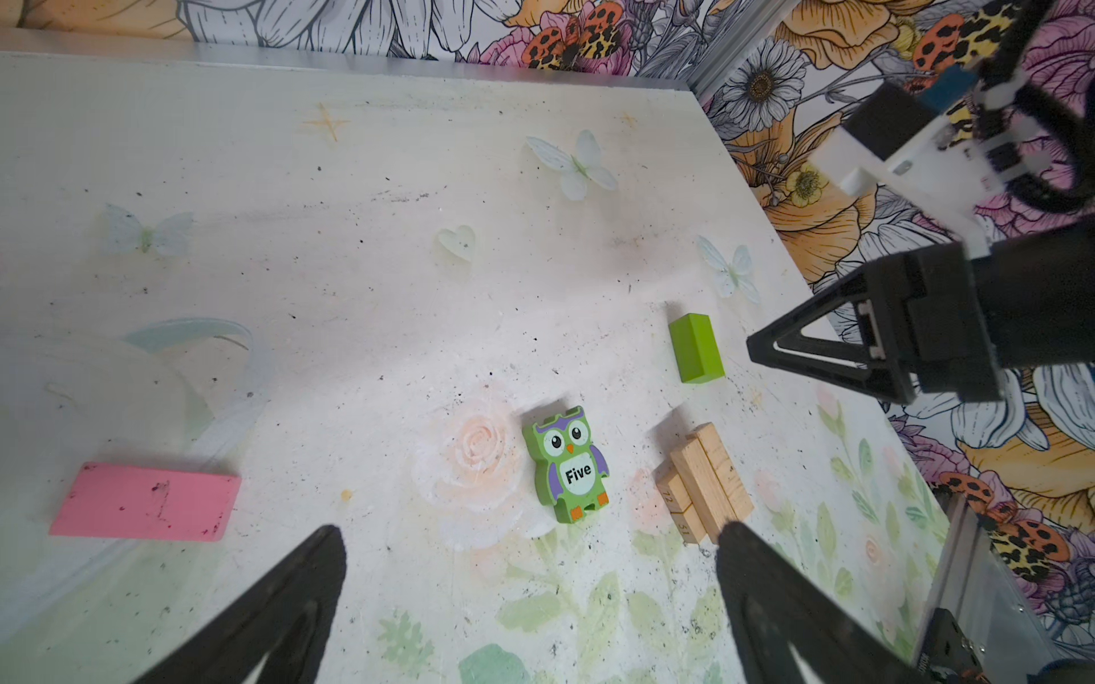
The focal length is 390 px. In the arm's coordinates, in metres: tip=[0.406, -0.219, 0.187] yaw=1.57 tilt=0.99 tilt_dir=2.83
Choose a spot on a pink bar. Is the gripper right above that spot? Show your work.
Pink bar: pixel (145, 502)
Spot straight below the gripper: (410, 540)
Error right in the picture ≈ -0.125 m
Error up in the picture ≈ 0.017 m
Picture right, in the arm's axes = (cos(yaw), sin(yaw)) = (cos(1.57), sin(1.57)) = (0.001, 1.000)
Picture up, in the arm's axes = (-sin(yaw), cos(yaw)) = (-1.000, 0.001)
Move = error right × picture right + error up × picture up = -0.125 × (0.001, 1.000) + 0.017 × (-1.000, 0.001) = (-0.017, -0.125) m
New position = tip + move = (0.406, -0.219) + (-0.017, -0.125) = (0.389, -0.344) m
Length of the move = √((-0.017)² + (-0.125)²) = 0.126 m
Lined up (within 0.02 m)? 0.126 ≥ 0.02, so no
